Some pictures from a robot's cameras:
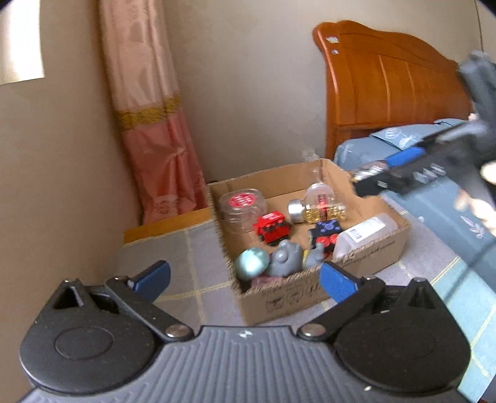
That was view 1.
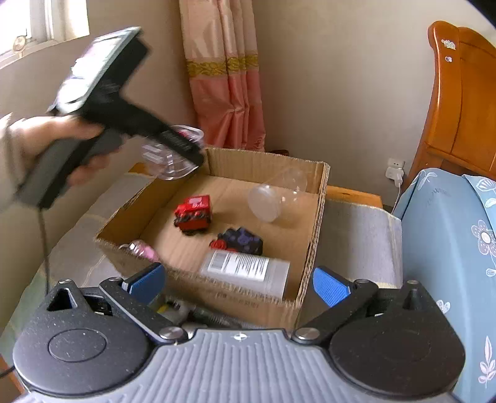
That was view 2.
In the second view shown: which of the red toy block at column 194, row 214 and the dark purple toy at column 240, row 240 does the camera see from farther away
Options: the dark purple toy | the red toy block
the red toy block
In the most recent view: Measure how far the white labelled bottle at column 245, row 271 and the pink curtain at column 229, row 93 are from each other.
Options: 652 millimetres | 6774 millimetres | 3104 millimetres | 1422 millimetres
652 millimetres
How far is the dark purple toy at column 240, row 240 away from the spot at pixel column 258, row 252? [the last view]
26 millimetres
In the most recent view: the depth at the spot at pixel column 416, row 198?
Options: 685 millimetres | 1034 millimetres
685 millimetres
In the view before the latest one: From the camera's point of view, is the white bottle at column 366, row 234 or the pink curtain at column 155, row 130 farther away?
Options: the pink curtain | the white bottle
the pink curtain
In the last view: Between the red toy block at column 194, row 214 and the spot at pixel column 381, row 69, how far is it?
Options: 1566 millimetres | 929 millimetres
929 millimetres
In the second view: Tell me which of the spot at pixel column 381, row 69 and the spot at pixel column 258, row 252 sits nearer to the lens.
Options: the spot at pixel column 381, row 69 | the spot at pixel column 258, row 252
the spot at pixel column 258, row 252
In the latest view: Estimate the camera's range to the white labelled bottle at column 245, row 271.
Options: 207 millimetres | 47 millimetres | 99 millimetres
207 millimetres
